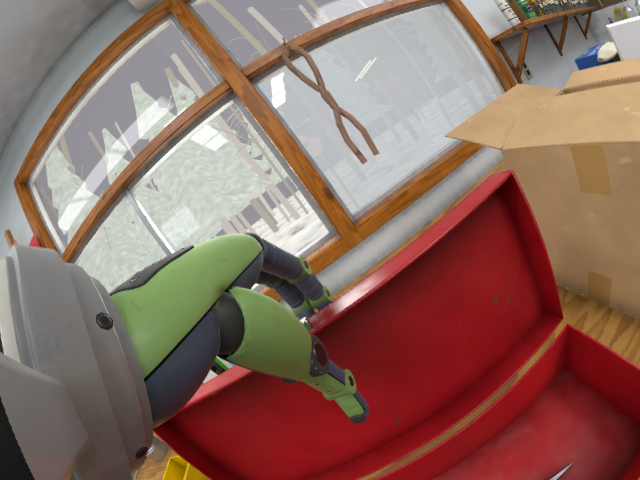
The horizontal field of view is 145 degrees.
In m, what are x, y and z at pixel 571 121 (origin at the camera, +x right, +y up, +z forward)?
(0.323, 0.152, 0.183)

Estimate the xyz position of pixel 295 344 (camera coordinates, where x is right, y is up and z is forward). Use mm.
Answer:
(-9, -40, 92)

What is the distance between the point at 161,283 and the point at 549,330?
30.7cm

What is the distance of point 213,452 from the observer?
0.190 meters

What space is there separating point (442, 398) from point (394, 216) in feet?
2.400

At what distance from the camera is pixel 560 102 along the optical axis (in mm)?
211

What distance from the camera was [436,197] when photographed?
894 mm

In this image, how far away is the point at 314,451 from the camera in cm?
19.3

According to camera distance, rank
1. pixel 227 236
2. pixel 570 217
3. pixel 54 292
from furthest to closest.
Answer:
pixel 570 217 → pixel 227 236 → pixel 54 292

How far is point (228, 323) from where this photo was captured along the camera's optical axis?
0.237ft

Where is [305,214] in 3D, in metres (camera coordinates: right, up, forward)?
(-0.533, 0.937, 9.276)

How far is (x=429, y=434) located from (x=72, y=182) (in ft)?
33.707

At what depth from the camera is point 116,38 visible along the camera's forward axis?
0.557m

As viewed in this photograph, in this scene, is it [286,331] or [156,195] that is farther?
[156,195]

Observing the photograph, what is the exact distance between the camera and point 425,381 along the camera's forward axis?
0.190 meters

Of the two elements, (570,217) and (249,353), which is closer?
(249,353)

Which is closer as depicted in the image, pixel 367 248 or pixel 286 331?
pixel 286 331

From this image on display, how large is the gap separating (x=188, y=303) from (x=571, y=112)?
1.426ft

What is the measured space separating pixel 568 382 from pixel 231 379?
37.4 centimetres

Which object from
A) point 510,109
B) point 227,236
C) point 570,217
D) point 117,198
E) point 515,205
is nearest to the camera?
point 227,236

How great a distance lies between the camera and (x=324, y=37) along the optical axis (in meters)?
0.730

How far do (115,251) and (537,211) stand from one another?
8893 millimetres

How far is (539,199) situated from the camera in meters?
0.278
